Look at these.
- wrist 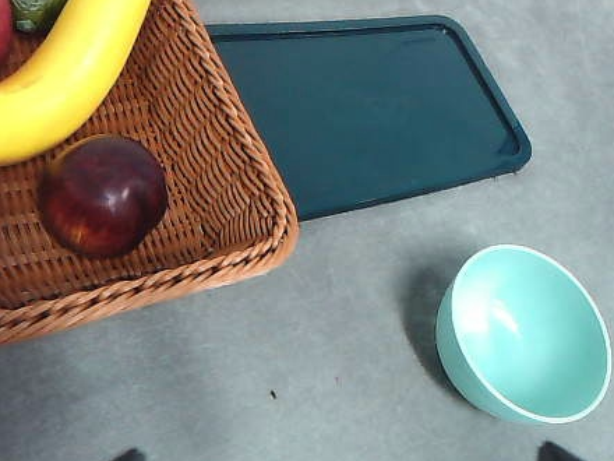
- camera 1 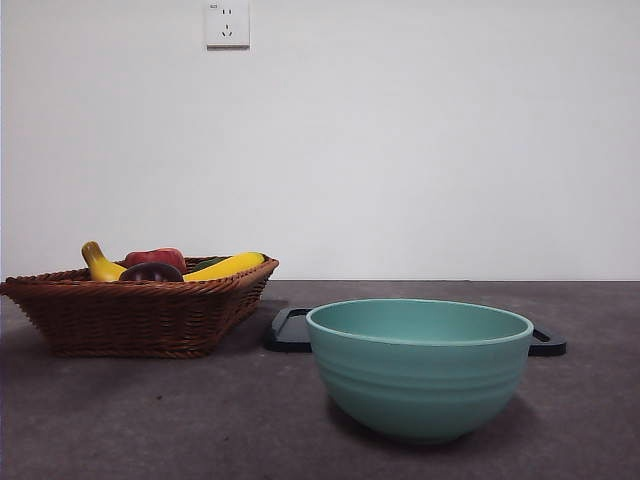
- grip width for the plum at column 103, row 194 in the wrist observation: 7 centimetres
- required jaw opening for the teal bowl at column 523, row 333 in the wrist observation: 12 centimetres
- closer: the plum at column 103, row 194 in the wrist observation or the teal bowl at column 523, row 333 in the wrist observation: the plum
